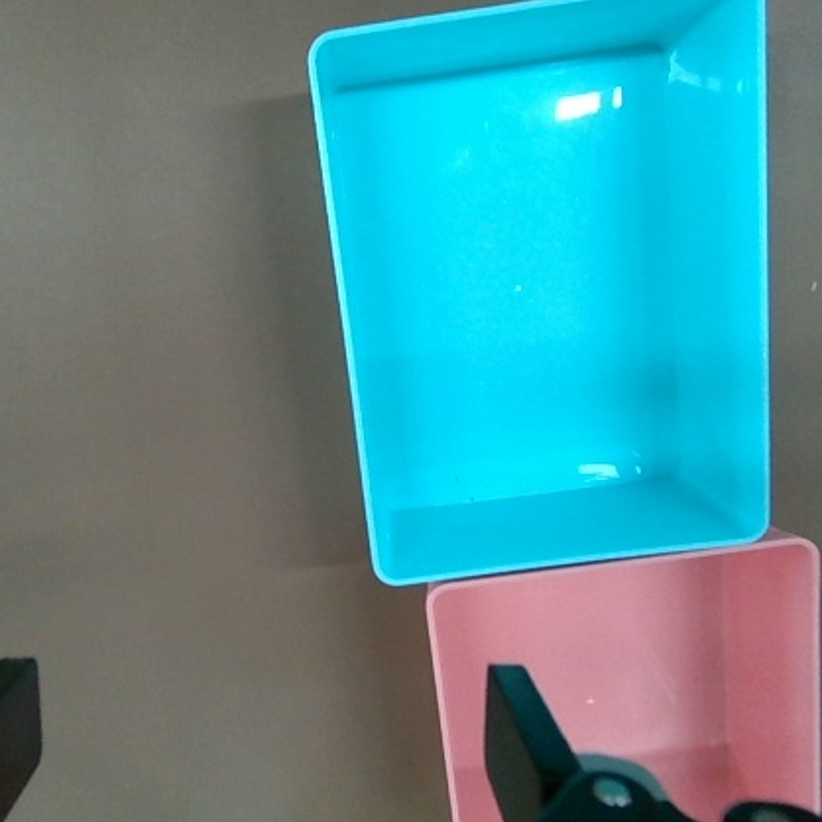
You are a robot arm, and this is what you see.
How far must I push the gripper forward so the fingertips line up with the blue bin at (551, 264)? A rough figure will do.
15 in
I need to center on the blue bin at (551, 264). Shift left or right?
right
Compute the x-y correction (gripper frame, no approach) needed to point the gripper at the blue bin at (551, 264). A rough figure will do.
right by 7 in, up by 4 in
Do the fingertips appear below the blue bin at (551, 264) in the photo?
yes
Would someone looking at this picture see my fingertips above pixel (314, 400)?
no
